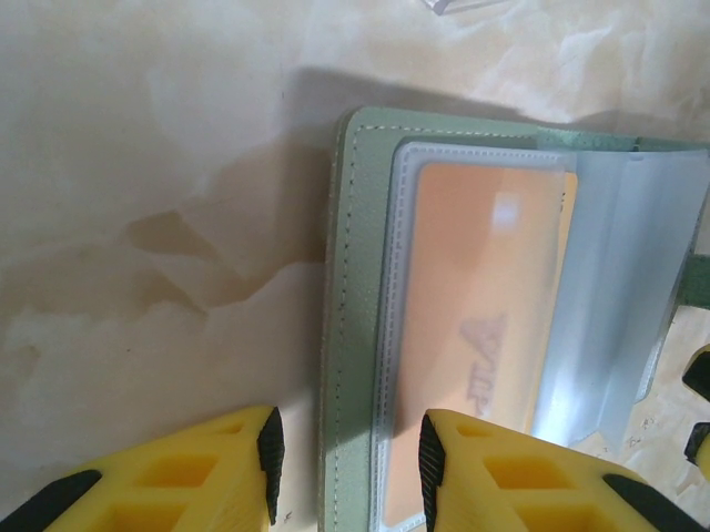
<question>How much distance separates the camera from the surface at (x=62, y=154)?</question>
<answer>6.5 centimeters</answer>
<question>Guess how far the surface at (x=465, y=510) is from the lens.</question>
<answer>6.3 centimeters</answer>
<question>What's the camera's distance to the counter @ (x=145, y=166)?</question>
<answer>7.1 centimeters</answer>
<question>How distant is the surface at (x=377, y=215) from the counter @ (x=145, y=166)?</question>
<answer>4.1 centimeters</answer>
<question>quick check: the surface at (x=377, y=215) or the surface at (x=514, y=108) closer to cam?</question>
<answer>The surface at (x=377, y=215)</answer>
